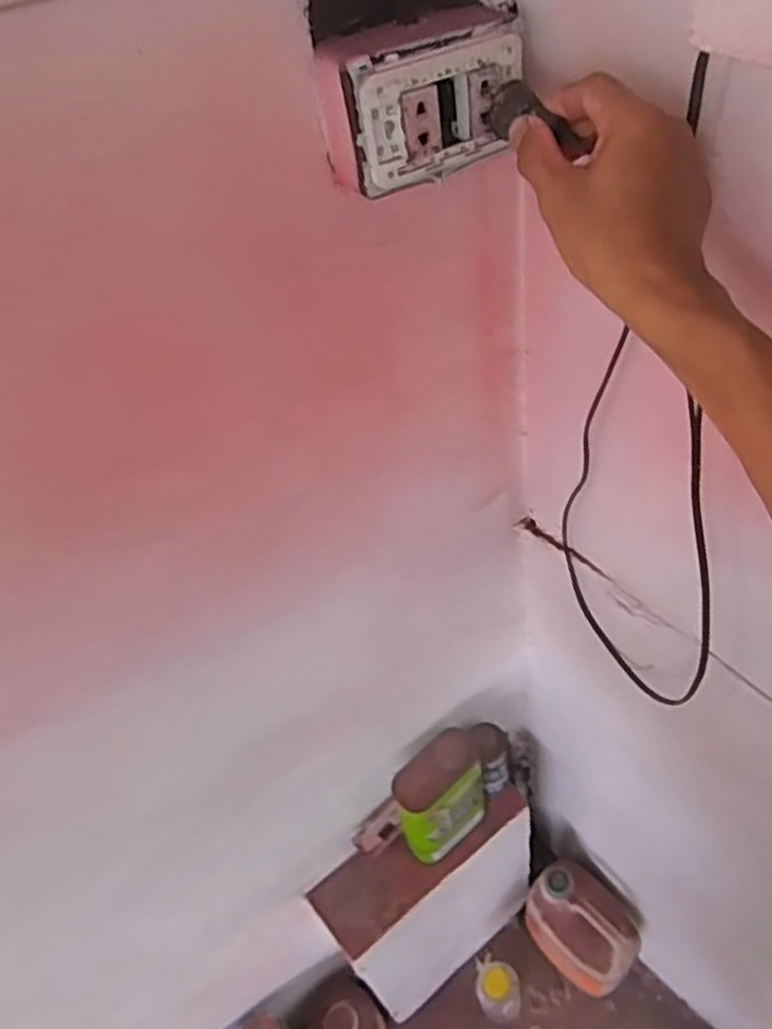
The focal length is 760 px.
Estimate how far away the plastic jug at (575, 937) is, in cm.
121.8
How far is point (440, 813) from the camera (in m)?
0.935
